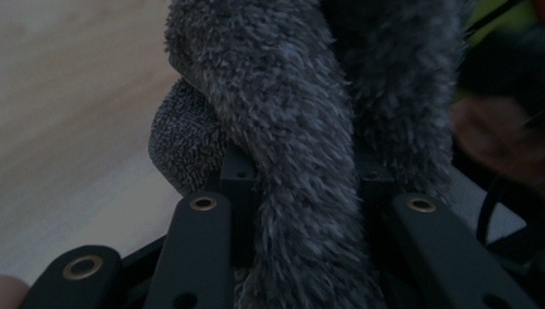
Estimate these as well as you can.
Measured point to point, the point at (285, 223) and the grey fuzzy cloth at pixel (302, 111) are 2.7 centimetres apart.
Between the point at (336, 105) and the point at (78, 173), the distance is 17.4 centimetres.
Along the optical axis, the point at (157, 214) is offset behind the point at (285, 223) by 12.2 centimetres.
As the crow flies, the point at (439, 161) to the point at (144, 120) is 20.9 centimetres.
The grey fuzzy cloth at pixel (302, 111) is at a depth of 7.9 centimetres.
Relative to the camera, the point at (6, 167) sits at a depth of 17.4 centimetres.
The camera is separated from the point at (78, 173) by 19.0 centimetres.
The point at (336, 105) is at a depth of 8.2 centimetres.
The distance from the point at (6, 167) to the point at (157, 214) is 8.7 centimetres.
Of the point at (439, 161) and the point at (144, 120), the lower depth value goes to the point at (439, 161).
